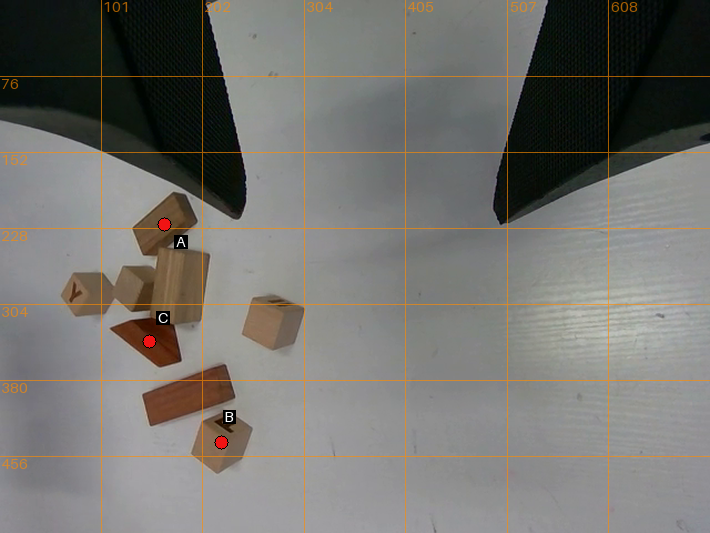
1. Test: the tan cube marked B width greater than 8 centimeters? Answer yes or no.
no
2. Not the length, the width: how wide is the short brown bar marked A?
roughly 3.3 centimeters
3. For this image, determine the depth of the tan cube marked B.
roughly 32.7 centimeters
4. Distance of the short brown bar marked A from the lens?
roughly 37.6 centimeters
